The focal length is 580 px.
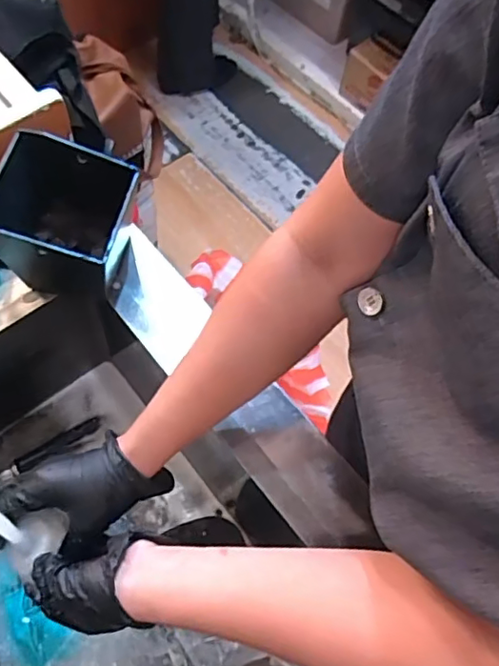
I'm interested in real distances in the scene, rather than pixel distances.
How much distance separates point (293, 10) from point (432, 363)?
1793 mm

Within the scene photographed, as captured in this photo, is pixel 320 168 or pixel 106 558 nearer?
pixel 106 558

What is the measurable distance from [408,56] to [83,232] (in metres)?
0.363

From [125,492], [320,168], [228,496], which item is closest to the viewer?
[125,492]

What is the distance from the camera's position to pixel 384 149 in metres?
0.324

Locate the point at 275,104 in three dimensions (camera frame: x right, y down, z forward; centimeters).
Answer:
(6.7, -67.2, 175.1)

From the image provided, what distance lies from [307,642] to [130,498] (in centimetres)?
16.8

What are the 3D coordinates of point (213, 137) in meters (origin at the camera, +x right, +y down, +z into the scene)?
(-0.111, -0.562, 1.688)

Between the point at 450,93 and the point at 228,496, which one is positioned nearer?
the point at 450,93

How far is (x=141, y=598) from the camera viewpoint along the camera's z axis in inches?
15.37

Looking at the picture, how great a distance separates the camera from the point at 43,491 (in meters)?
0.433

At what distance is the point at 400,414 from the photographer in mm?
333

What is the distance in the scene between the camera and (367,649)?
327mm

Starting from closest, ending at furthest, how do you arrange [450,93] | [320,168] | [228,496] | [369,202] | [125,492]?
[450,93], [369,202], [125,492], [228,496], [320,168]

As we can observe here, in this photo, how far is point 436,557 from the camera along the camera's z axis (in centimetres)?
30.0

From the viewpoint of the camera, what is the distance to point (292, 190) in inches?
63.20

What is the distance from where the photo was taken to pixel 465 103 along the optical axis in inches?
11.25

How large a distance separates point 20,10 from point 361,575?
1.014 m

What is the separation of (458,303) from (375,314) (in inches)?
4.42

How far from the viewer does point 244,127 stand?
5.586ft

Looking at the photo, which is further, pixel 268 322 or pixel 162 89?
pixel 162 89

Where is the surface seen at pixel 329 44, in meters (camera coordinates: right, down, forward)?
(0.228, -0.858, 1.794)

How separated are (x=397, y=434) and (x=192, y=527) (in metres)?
0.370
